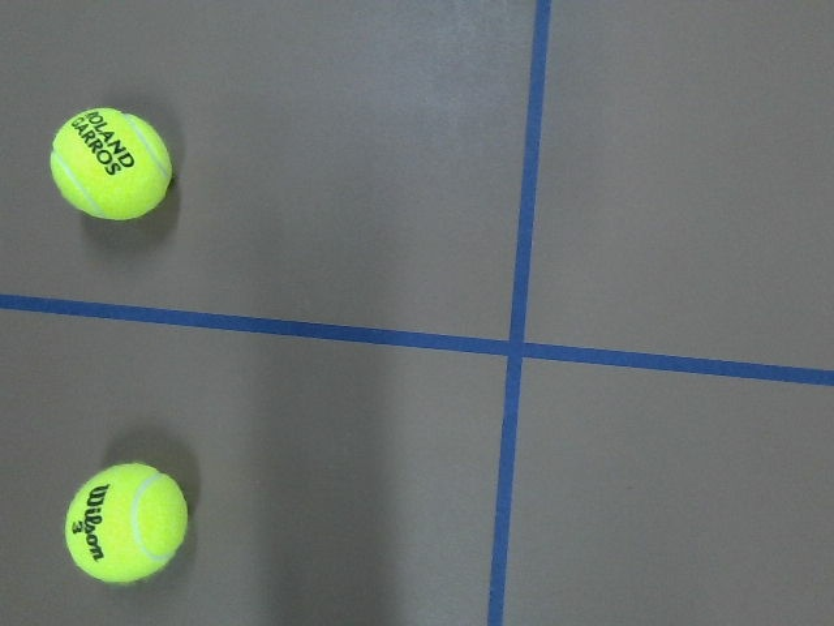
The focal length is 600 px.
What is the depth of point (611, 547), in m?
0.395
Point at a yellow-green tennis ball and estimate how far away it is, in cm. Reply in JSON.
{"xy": [111, 162], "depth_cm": 35.5}
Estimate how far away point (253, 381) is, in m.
0.406
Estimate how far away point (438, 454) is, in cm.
40.1
